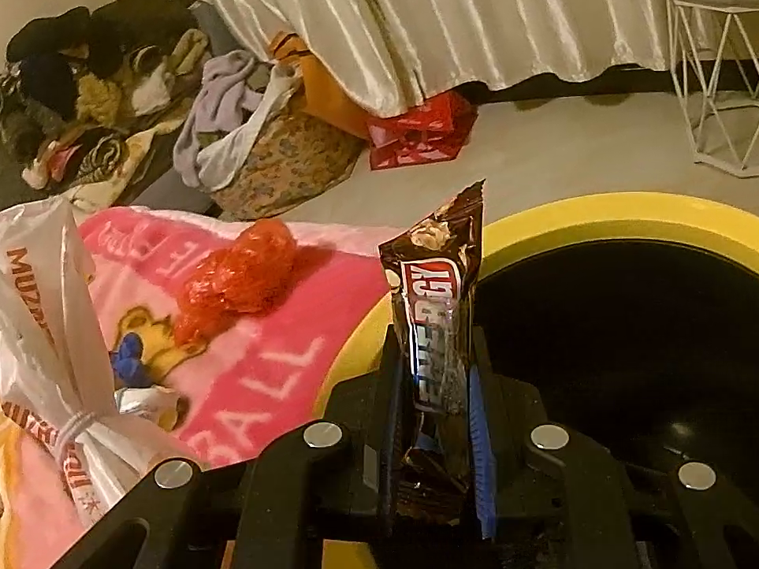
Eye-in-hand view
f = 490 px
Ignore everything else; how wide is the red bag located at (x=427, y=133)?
Approx. 0.6 ft.
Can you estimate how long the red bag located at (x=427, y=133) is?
Approx. 1.1 ft.
